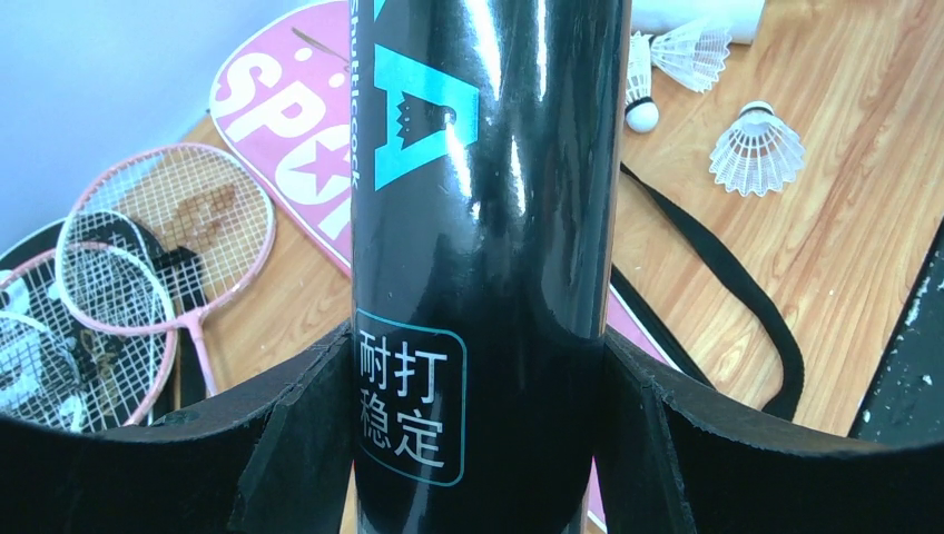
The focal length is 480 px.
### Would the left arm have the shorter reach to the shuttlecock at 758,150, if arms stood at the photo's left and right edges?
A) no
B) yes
A

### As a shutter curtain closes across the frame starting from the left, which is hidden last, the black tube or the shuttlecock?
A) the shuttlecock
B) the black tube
A

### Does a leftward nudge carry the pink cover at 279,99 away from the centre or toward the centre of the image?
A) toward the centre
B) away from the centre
B

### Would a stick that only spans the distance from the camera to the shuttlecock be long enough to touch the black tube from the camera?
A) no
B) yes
B

